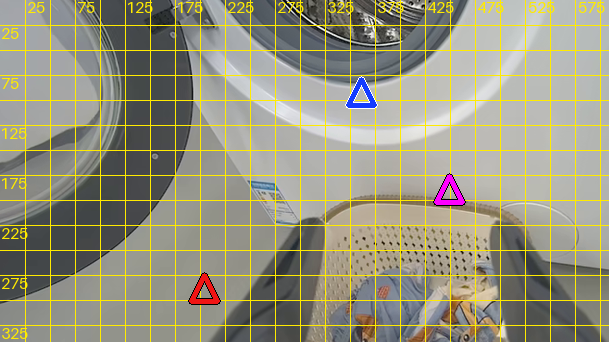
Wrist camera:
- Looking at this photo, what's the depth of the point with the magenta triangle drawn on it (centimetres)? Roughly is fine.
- 51 centimetres.
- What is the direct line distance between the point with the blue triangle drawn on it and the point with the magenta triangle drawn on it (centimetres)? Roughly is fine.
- 16 centimetres.
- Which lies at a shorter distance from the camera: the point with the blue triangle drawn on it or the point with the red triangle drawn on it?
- The point with the blue triangle drawn on it.
